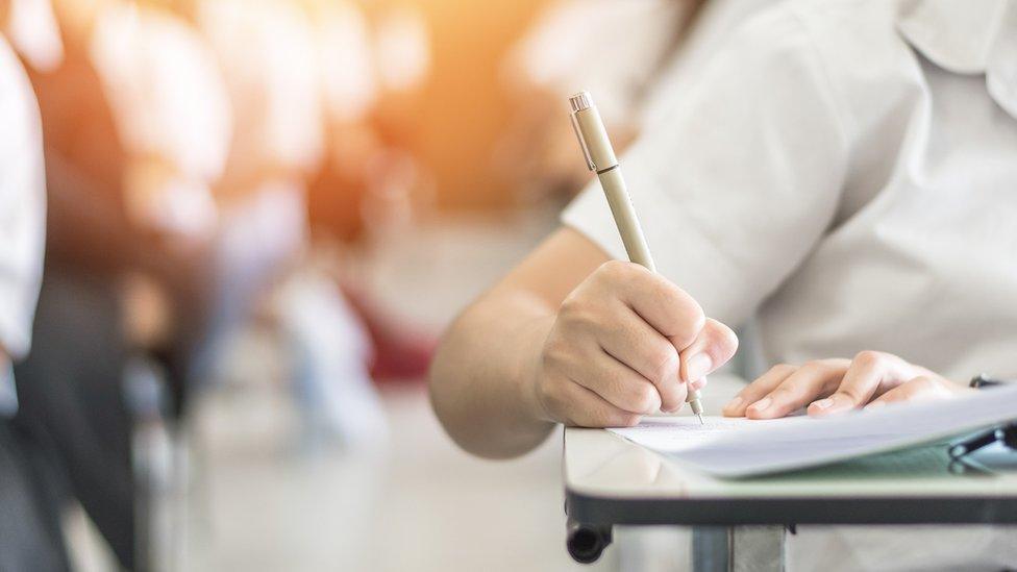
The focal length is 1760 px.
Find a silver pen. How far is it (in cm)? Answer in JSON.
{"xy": [613, 189], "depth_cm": 71.5}
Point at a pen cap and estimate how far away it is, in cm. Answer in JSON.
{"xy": [592, 132], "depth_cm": 70.0}
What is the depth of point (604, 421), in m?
0.693
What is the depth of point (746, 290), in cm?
87.0
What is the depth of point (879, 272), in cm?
86.2
